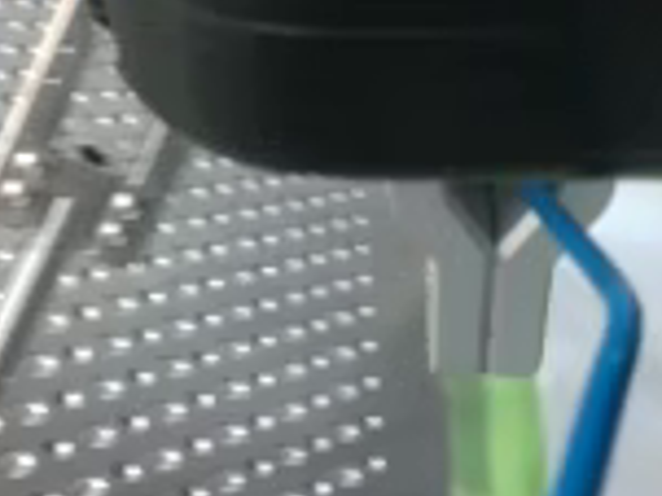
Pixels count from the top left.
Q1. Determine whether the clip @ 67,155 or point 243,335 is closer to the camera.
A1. the clip @ 67,155

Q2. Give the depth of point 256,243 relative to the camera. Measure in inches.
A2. 19.3 in

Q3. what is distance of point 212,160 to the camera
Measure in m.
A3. 0.520 m

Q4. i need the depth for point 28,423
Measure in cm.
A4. 36.7 cm

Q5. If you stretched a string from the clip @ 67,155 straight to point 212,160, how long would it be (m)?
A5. 0.271 m

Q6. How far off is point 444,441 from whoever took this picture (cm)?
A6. 45.4 cm

